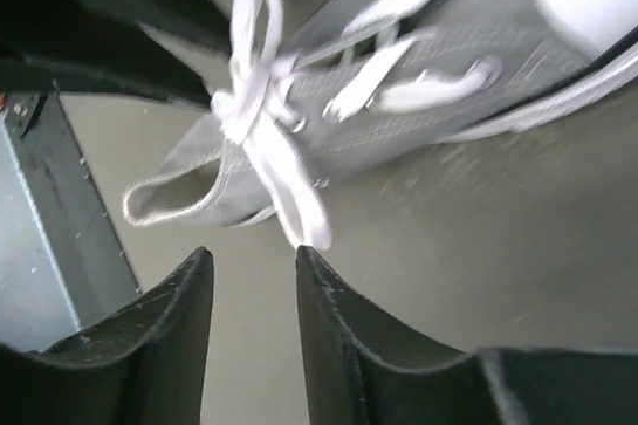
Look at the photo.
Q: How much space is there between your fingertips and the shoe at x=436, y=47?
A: ~3.5 inches.
